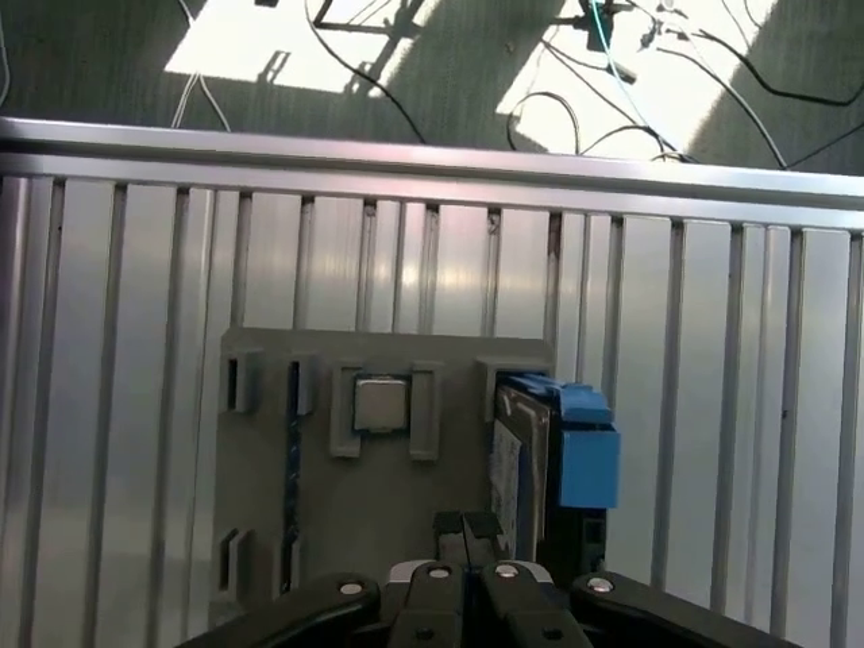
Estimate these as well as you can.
If the disk and the small square silver chip at (381, 401) swapped places, on which side of the disk would the small square silver chip at (381, 401) then be in the image, left or right?
right

Would the small square silver chip at (381, 401) lead if the disk and the small square silver chip at (381, 401) got reeled in toward the camera together?
no

If the small square silver chip at (381, 401) were moved to the other side of the disk, which way would it travel in the picture, right or left?
right

If a photographer sorted just the small square silver chip at (381, 401) and the disk into near and far layers, would the disk go in the background or the foreground?
the foreground

